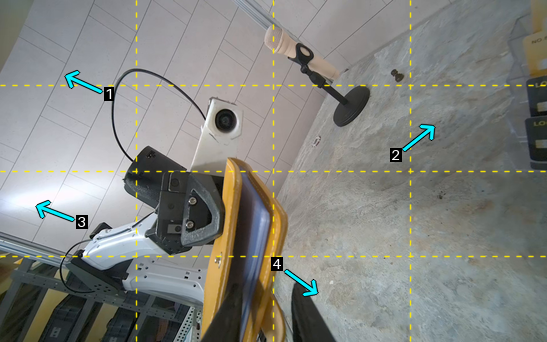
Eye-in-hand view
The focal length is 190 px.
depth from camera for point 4 0.385 m.
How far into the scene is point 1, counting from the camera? 0.612 m.
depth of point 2 0.316 m.
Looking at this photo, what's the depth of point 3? 0.649 m.
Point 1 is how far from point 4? 0.927 m.
